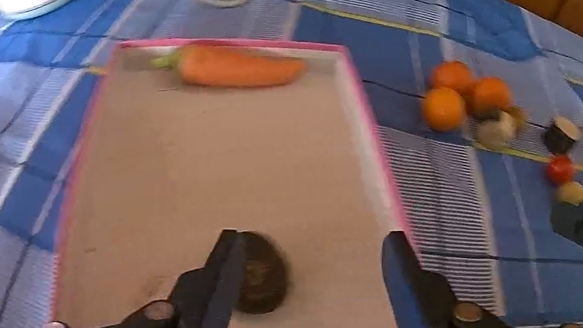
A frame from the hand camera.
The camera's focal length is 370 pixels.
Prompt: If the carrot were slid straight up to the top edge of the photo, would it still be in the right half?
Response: No.

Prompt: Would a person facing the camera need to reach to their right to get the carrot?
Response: Yes.

